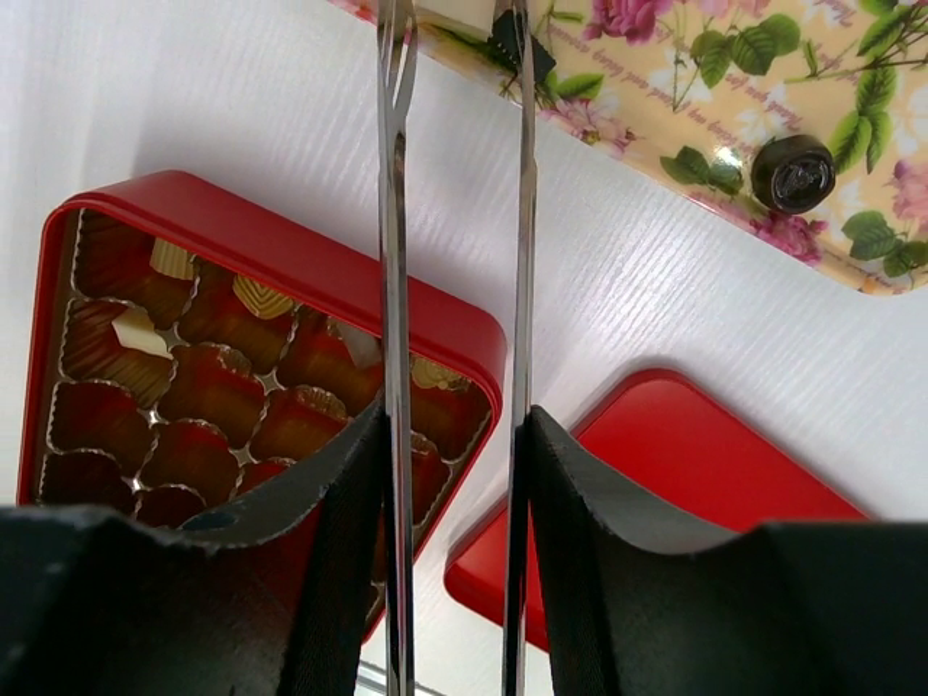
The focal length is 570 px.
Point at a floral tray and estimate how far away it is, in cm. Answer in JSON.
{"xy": [677, 87], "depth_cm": 21.1}
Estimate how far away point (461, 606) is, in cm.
34.9
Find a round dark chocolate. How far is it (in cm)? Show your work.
Position in the image: (793, 167)
Opposite edges: (787, 138), (799, 213)
Span in the image = sqrt((799 - 787)^2 + (213 - 138)^2) = 76 px
True span ≈ 2.8 cm
Depth = focal length * true span / span in the image = 570 * 2.8 / 76 = 21.0 cm
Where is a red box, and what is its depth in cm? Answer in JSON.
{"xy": [105, 445], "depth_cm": 26.8}
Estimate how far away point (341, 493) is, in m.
0.090
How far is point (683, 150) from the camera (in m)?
0.221
